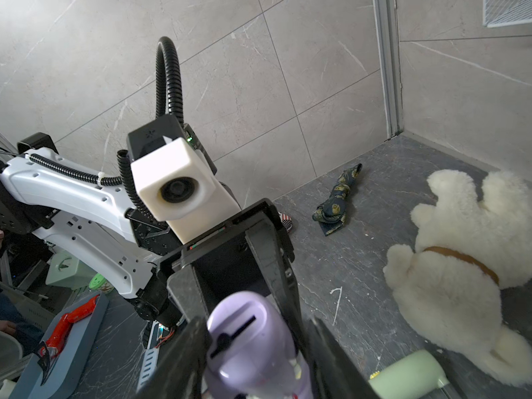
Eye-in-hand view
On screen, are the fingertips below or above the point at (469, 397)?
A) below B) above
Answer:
B
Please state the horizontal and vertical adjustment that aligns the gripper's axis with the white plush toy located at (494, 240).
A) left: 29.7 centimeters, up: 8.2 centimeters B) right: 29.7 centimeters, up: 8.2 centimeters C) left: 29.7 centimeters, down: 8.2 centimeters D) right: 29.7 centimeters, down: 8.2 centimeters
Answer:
D
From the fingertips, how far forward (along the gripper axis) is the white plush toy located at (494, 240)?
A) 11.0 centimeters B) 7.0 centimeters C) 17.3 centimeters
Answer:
C
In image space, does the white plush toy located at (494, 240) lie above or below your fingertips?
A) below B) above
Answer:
B
